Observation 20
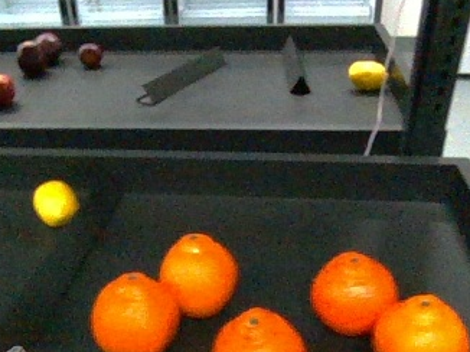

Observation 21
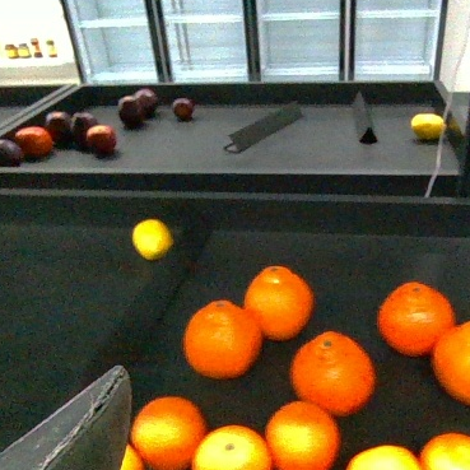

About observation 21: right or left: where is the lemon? Left
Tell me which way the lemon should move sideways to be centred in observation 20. Right
